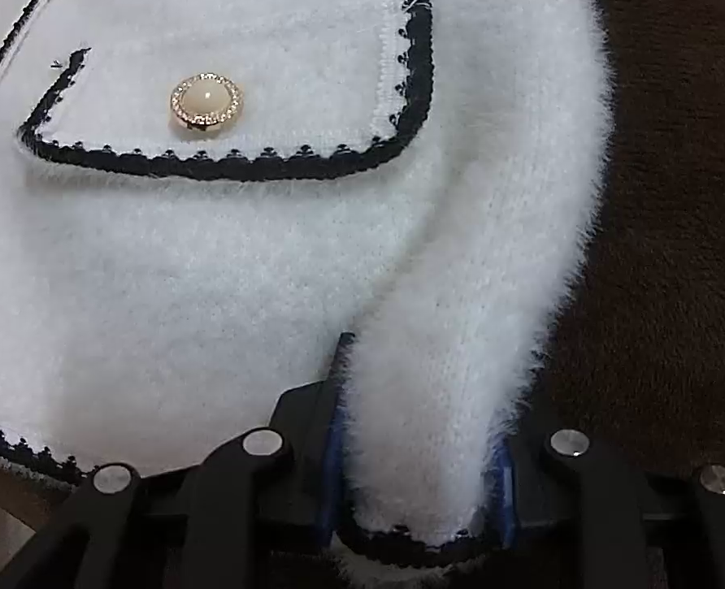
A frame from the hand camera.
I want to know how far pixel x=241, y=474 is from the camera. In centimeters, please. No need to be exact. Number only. 8
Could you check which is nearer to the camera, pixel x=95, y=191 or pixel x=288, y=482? pixel x=288, y=482
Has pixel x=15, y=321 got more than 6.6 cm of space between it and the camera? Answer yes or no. yes
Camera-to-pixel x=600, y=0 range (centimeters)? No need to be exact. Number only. 13
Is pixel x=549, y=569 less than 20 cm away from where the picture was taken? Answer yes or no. yes
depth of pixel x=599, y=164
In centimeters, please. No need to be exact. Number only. 11
